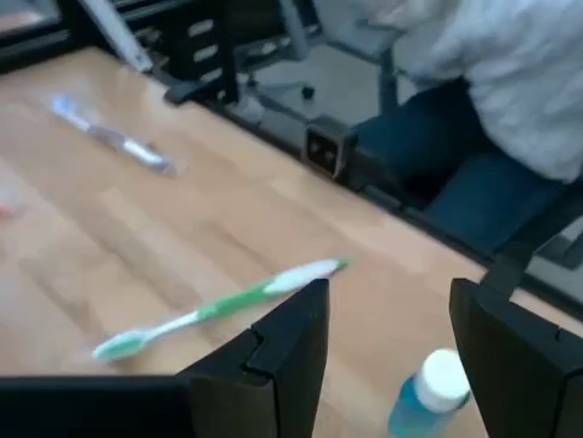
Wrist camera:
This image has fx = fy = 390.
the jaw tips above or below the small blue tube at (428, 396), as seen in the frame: above
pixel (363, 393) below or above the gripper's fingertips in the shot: below
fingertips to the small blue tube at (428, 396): 92 mm
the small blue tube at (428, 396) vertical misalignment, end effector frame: 78 mm down
